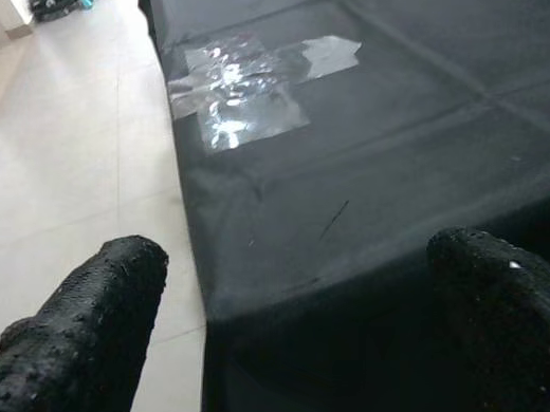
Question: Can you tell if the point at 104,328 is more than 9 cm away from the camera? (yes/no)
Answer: no

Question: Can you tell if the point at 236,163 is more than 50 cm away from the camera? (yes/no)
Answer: no

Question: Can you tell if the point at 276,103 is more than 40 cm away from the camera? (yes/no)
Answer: no

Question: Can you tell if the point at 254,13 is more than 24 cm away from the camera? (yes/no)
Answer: yes

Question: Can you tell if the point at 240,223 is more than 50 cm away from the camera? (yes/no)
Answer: no

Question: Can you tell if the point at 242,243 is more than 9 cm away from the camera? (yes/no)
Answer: yes

